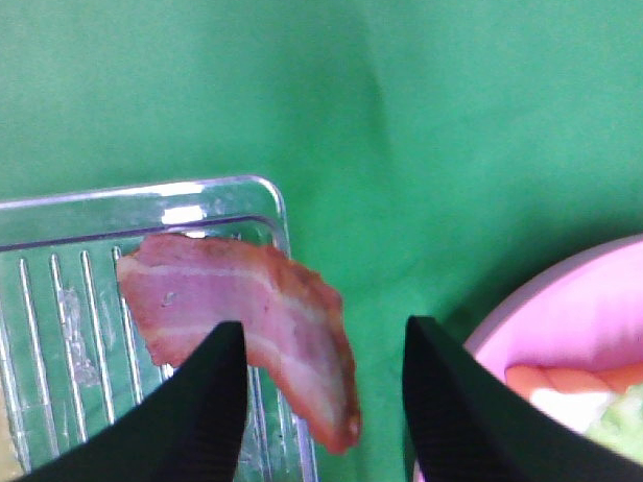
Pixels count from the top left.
Based on this photo, what's the distance between the surface at (60, 27) and the surface at (436, 312)?
A. 0.176 m
B. 0.252 m
A
At what distance from the camera does the surface at (349, 88) appear?
A. 0.112 m
B. 0.064 m
C. 0.194 m
D. 0.339 m
C
Depth estimate for the surface at (4, 324), please.
A. 0.275 m
B. 0.191 m
B
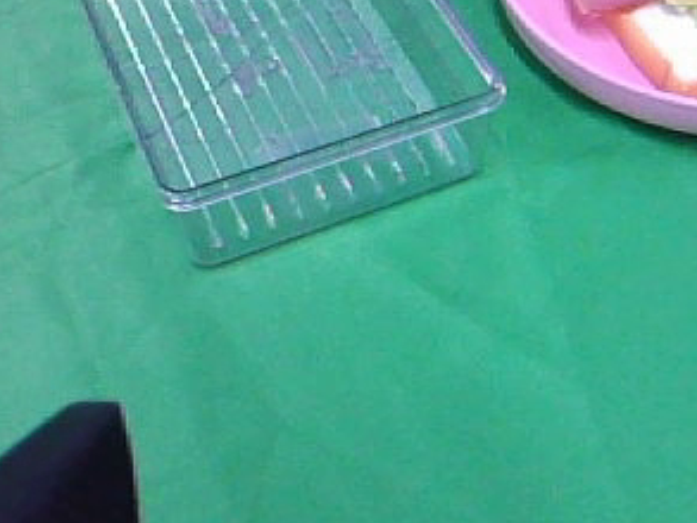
Based on this photo, what's the distance between the surface at (170, 77) and the surface at (324, 60)?
A. 0.067 m
B. 0.122 m
A
At what distance from the camera does the surface at (427, 72) appear?
A. 0.506 m
B. 0.844 m
A
Depth estimate for the surface at (170, 77), please.
A. 0.515 m
B. 0.791 m
C. 1.216 m
A
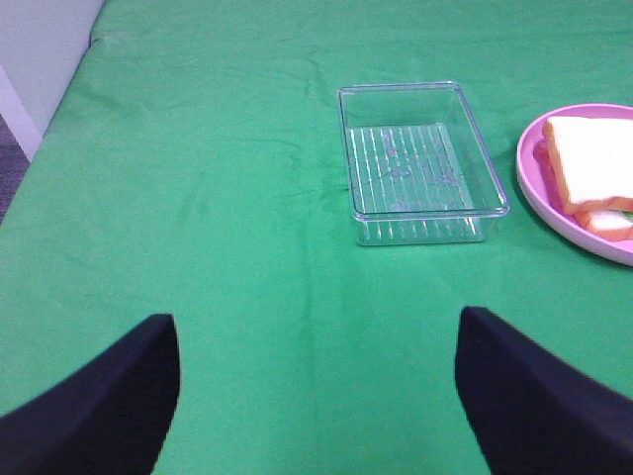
Based on this photo, what's the distance between the surface at (195, 70) and the surface at (619, 172)?
A. 0.336 m
B. 0.751 m
C. 0.225 m
D. 0.502 m
D
At what distance from the camera does the surface at (195, 70) appear?
A. 5.098 m
B. 1.284 m
C. 0.644 m
D. 2.558 m
C
Depth estimate for the surface at (379, 49), please.
A. 0.393 m
B. 0.673 m
B
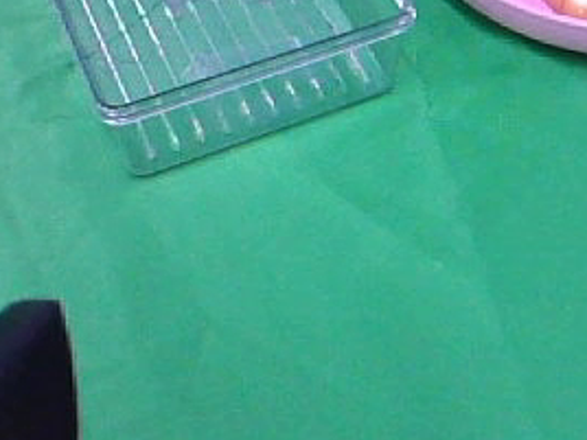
Based on this photo, what's the distance between the surface at (252, 410) and the surface at (577, 206)?
A. 0.328 m
B. 0.153 m
B
At what distance from the camera does the surface at (252, 410) appear?
A. 0.163 m
B. 0.391 m
C. 0.252 m
B
Depth estimate for the surface at (542, 1), please.
A. 0.256 m
B. 0.497 m
B
